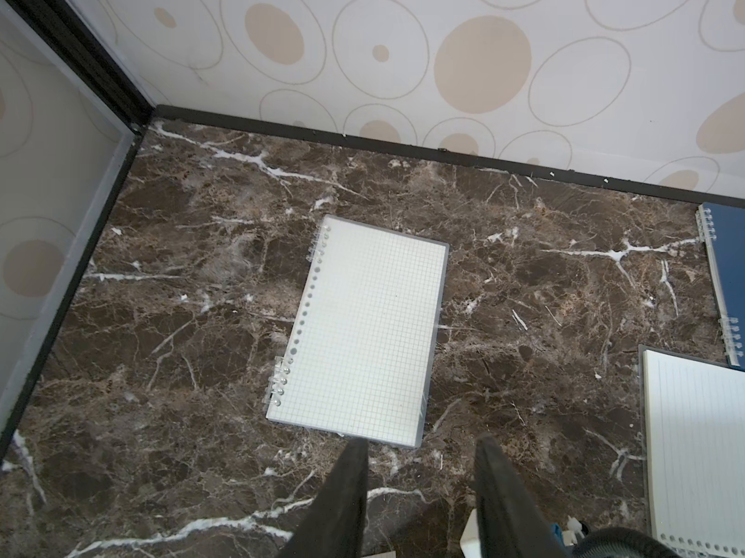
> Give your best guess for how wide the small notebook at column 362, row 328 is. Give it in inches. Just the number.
6.0
